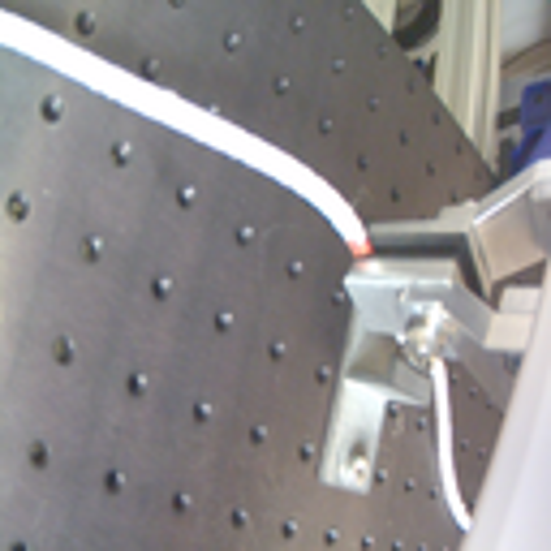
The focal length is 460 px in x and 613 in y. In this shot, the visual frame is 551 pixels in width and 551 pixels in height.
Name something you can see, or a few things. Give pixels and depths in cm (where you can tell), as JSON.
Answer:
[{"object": "cable", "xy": [195, 131]}, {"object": "fixture", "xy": [389, 355], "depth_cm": 17.6}]

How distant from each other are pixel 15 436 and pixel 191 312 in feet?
0.212

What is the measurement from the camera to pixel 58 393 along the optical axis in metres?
0.125

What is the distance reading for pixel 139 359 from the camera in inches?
5.54

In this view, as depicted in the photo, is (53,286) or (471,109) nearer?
(53,286)

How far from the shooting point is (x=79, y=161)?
130 millimetres

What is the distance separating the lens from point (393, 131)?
0.217m

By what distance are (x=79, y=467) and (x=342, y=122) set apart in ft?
0.483

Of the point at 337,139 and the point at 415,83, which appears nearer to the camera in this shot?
the point at 337,139

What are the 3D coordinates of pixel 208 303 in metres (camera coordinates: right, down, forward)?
(-0.022, 0.006, 0.156)

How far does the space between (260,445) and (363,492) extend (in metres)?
0.062

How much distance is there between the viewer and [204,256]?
155 millimetres

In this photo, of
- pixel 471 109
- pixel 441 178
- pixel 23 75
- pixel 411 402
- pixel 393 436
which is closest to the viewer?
pixel 23 75

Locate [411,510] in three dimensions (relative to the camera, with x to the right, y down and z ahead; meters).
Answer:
(0.072, 0.090, 0.221)

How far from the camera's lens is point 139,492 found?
139mm

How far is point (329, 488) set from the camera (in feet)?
0.611

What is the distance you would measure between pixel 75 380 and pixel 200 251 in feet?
0.173

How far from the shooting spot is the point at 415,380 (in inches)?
6.97
